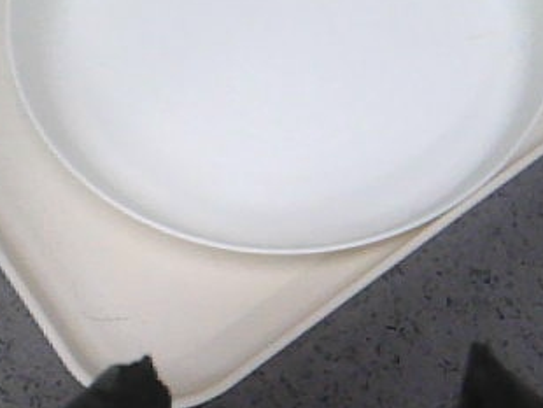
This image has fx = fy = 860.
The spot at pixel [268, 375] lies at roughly 26.2 centimeters from the camera.
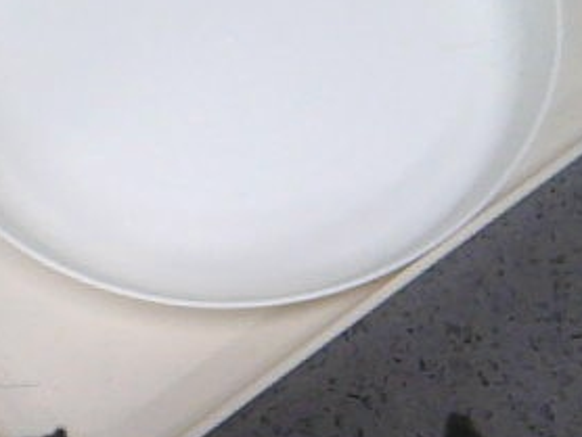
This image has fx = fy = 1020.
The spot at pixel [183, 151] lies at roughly 29.4 centimeters from the camera.
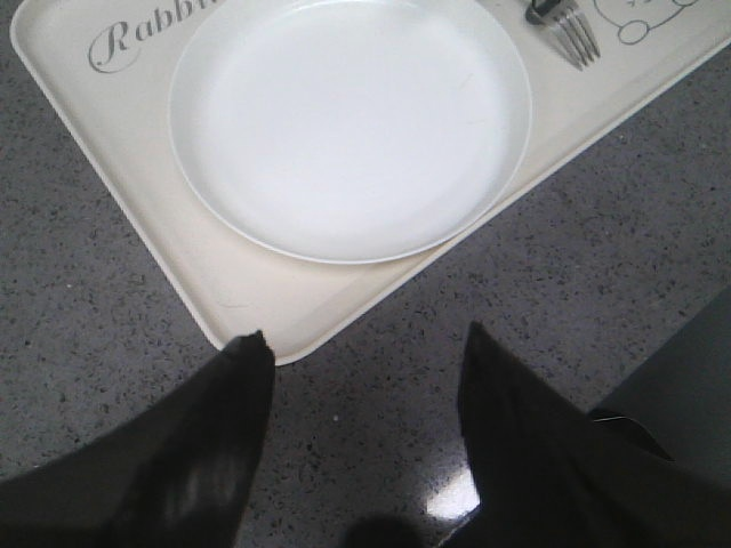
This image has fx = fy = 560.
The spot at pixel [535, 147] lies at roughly 30.3 centimeters from the camera.
